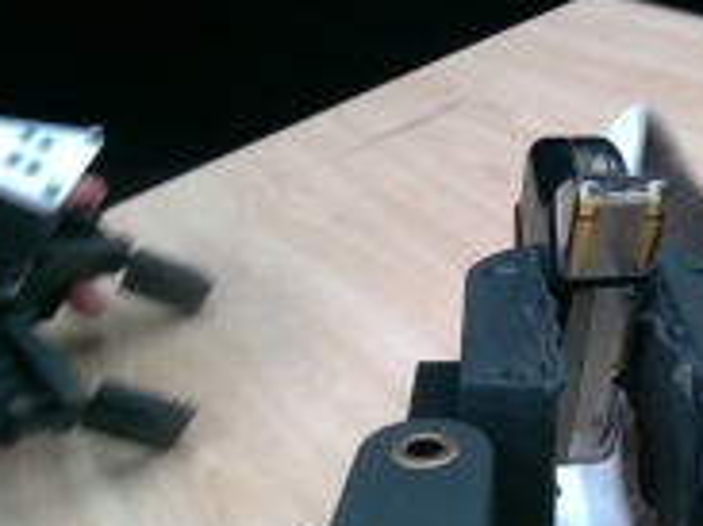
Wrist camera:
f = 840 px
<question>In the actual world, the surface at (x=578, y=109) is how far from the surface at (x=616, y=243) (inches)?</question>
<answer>18.3 in</answer>
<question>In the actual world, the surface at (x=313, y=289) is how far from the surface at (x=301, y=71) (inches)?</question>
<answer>30.0 in</answer>
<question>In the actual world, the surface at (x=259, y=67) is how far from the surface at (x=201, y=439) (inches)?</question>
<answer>32.1 in</answer>
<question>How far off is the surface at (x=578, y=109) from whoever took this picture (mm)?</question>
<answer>533 mm</answer>
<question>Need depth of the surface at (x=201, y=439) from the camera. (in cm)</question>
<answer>37.6 cm</answer>
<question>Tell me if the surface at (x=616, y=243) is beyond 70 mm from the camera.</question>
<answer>yes</answer>
